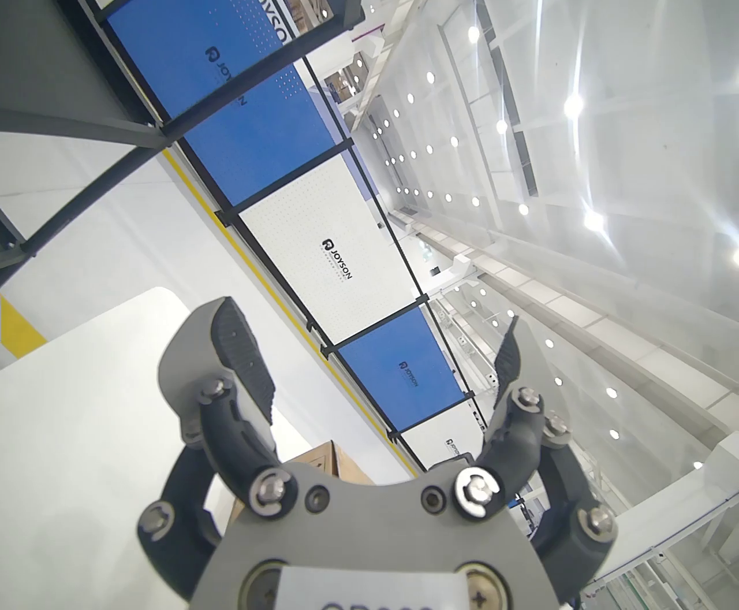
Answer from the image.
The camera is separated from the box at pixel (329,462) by 0.35 meters.
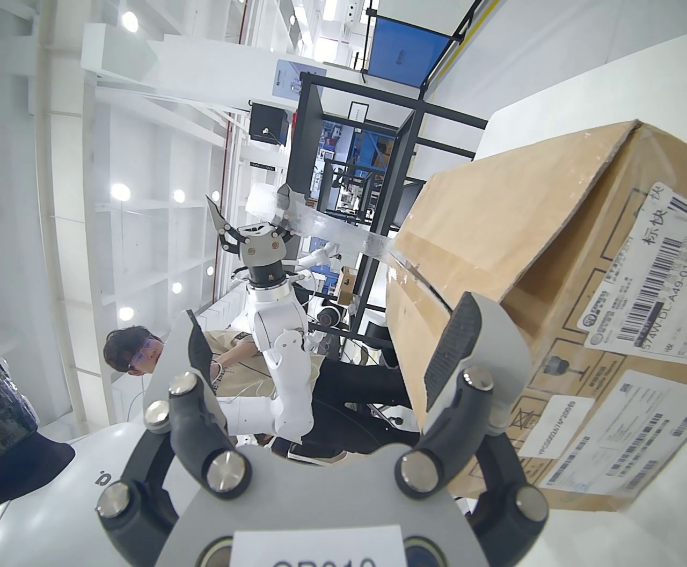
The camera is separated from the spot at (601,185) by 0.11 meters.
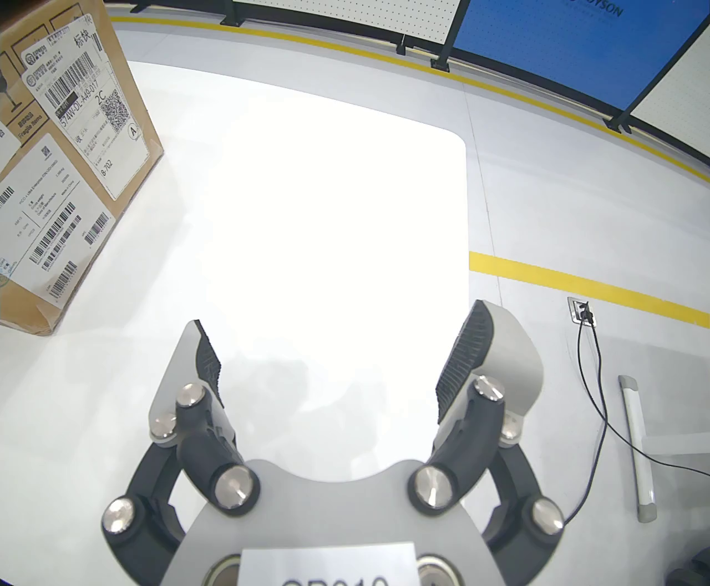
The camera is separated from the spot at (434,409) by 0.23 meters.
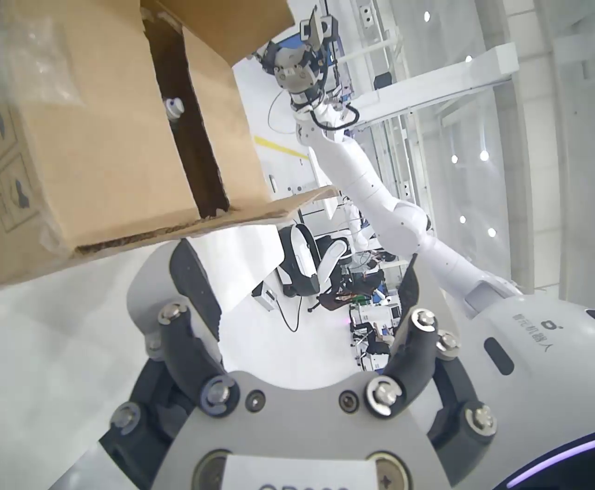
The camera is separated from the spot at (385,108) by 6.75 meters.
